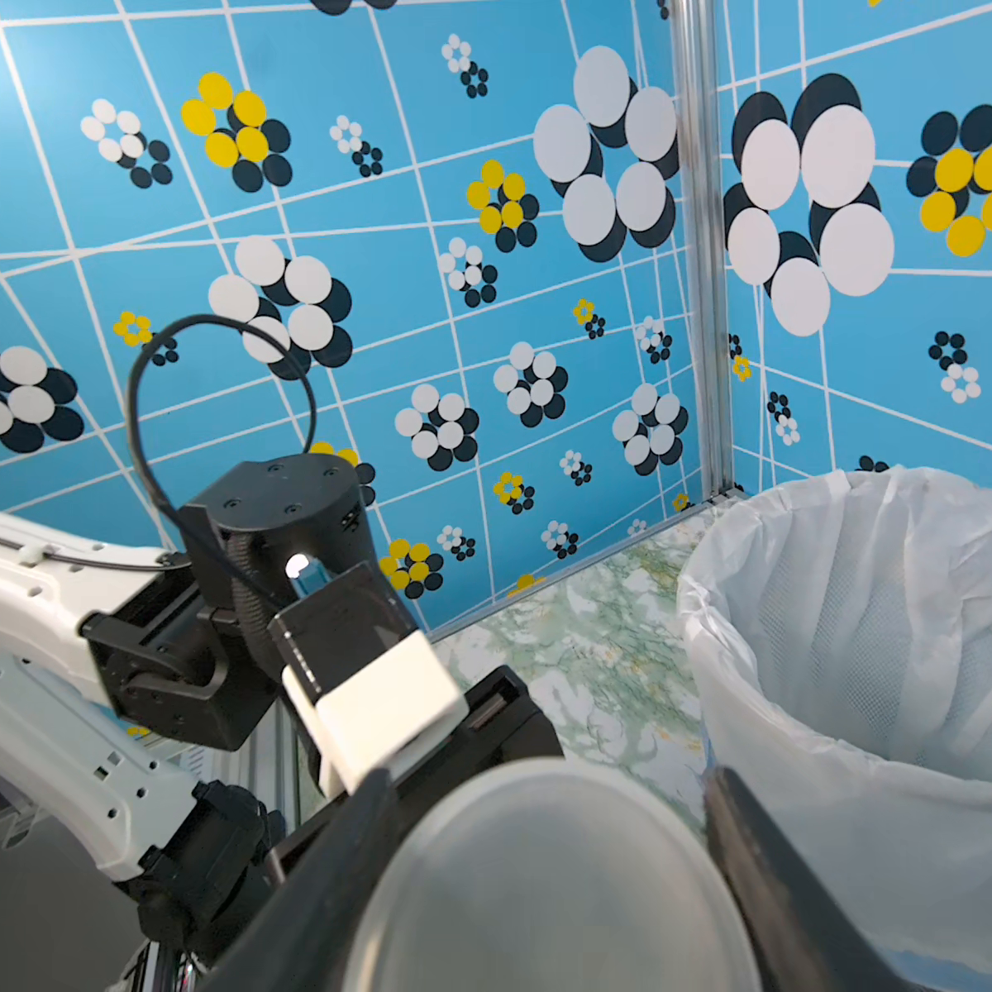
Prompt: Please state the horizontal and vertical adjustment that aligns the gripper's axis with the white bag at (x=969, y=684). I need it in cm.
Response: right by 30.8 cm, down by 20.8 cm

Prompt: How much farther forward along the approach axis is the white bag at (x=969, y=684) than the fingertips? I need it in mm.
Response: about 236 mm

